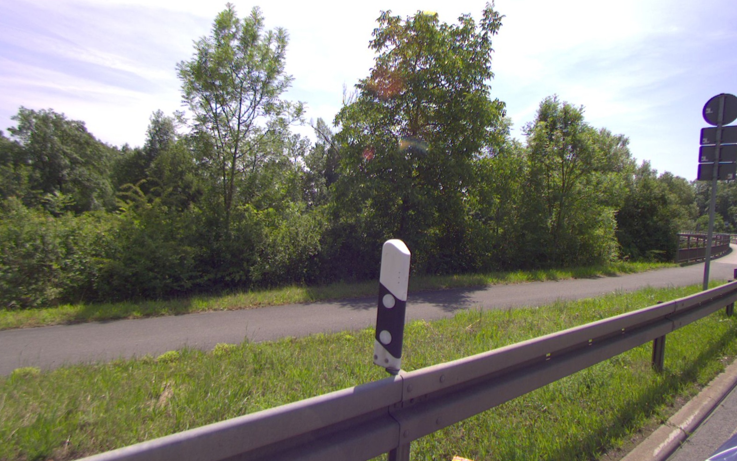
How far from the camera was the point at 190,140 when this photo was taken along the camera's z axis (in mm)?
10512

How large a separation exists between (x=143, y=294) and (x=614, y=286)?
1079 cm

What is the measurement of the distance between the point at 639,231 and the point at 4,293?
175 ft

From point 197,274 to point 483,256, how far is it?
839 centimetres

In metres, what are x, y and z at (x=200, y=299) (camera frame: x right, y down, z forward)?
(-3.11, 1.23, 8.47)

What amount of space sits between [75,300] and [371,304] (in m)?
5.48

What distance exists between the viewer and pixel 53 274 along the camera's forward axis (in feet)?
27.9

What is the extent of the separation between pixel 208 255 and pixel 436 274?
6.28m

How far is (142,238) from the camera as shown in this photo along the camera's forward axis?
28.4 feet

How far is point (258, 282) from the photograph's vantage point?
1006 centimetres

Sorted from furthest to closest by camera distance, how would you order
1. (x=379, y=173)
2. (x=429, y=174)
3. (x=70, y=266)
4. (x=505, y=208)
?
1. (x=505, y=208)
2. (x=429, y=174)
3. (x=379, y=173)
4. (x=70, y=266)

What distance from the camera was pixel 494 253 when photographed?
14.9m

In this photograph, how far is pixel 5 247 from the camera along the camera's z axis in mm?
8269

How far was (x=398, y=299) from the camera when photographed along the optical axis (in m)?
9.13

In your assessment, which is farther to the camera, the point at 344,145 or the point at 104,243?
the point at 344,145

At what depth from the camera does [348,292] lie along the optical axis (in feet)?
31.2

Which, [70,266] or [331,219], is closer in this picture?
[70,266]

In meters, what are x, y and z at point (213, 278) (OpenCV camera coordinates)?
(-3.35, 1.01, 9.94)

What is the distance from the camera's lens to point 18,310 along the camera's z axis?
7804 millimetres

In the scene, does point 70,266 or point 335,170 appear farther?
point 335,170

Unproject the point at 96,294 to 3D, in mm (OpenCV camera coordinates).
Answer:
(-5205, 1179, 8686)

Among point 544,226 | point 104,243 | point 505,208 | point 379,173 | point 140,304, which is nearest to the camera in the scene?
point 140,304

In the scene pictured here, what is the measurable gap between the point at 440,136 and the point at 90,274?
27.9 feet
